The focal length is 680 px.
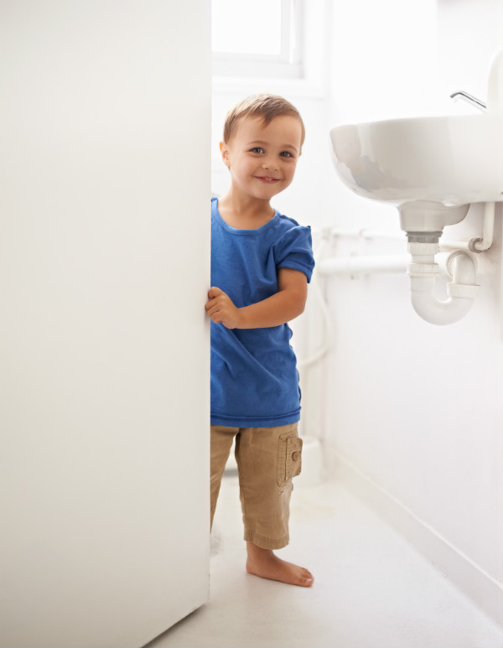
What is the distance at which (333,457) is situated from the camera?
6.32 feet

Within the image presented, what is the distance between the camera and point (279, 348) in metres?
1.27

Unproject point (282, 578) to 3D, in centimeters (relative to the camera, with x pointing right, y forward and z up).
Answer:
(6, 132, -49)

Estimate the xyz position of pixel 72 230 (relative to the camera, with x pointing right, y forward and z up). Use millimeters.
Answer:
(-238, 900, 123)

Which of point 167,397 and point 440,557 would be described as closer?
point 167,397

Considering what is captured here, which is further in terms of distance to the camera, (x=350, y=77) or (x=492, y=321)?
(x=350, y=77)

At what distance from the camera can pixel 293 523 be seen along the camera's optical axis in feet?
5.24

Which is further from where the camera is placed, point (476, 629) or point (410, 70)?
point (410, 70)

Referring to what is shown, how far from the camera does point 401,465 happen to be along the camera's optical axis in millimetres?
1561

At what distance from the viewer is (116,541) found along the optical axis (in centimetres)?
100

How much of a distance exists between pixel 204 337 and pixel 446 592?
0.68m

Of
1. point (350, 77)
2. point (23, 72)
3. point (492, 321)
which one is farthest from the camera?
point (350, 77)

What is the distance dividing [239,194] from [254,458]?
50cm

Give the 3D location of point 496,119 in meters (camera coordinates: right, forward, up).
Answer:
(0.34, 0.95, 0.29)

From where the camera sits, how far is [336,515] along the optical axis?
165 cm

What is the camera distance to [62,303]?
90 centimetres

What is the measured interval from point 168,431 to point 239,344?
0.81ft

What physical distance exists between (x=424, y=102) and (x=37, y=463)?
42.0 inches

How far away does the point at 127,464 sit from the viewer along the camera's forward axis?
39.5 inches

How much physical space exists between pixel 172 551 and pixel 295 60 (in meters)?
1.58

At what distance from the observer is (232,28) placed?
210 cm

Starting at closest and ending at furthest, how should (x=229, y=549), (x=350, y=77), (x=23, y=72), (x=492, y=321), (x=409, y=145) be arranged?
1. (x=23, y=72)
2. (x=409, y=145)
3. (x=492, y=321)
4. (x=229, y=549)
5. (x=350, y=77)

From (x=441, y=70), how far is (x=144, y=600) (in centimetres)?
113
